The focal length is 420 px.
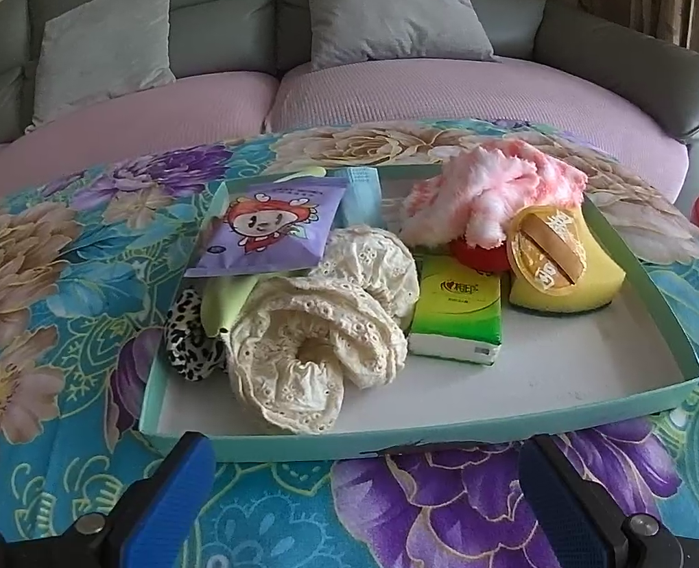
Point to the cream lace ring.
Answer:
(311, 363)

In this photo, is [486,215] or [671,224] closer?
[486,215]

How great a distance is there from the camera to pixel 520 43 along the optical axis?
981 millimetres

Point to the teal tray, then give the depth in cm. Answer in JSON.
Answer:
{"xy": [665, 315], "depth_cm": 20.4}

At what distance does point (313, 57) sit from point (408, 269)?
775mm

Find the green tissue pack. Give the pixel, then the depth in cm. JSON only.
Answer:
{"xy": [459, 315], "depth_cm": 21.4}

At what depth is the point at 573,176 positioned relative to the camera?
276 mm

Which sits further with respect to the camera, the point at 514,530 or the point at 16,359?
the point at 16,359

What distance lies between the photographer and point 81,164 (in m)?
0.512

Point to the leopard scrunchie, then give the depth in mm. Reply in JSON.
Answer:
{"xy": [191, 339], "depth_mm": 200}

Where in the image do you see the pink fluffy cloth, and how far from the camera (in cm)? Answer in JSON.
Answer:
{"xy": [493, 185], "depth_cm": 21.6}

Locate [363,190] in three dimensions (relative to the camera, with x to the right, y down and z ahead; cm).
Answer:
(0.8, -5.8, 25.5)

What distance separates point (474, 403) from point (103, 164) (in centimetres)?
54.6

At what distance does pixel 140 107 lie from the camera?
682mm

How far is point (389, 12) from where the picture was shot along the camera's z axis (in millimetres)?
778

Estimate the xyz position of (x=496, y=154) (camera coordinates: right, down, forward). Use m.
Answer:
(0.078, -0.070, 0.209)

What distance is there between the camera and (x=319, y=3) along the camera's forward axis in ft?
2.643

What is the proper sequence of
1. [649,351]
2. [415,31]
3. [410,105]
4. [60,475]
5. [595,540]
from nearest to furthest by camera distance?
[595,540] < [60,475] < [649,351] < [410,105] < [415,31]

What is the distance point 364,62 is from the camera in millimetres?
803

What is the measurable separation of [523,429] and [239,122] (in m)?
0.602

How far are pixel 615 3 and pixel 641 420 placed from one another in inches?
62.94

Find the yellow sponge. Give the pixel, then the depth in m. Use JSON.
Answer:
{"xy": [562, 264], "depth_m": 0.204}

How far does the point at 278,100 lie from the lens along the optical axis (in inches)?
29.01
